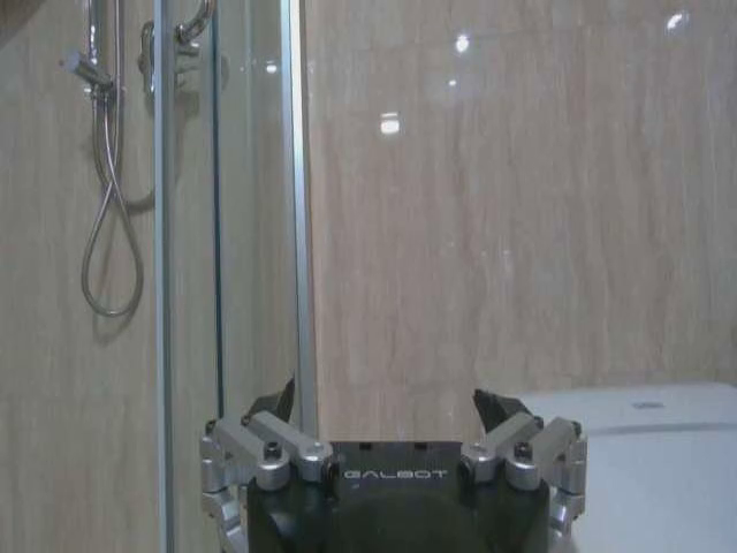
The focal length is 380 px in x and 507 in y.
For the log: distance between the lid at (656,472) and the spot at (579,343)? Roughly is fine. Spell it out. -> Thirty-seven centimetres
Which one's nearer, the spot at (374,358) or the lid at (656,472)? -> The lid at (656,472)
Which object, the spot at (674,459) or the spot at (340,134), has more distance to the camera? -> The spot at (340,134)
need distance the spot at (317,220) to the spot at (674,459)
Roughly is fine. Spell it out. -> Sixty-nine centimetres
Measure how far the spot at (44,355) and the spot at (374,358) are from each other. Roughly is fine. Spell it out. -> Seventy-six centimetres
Report the depth value at the spot at (44,355). Roughly is fine. Spell it out. -> Eighty-six centimetres
Based on this photo, what's the distance between the spot at (638,93) and the spot at (340,134)? Roughly is fine. Spell it out. -> Sixty-seven centimetres
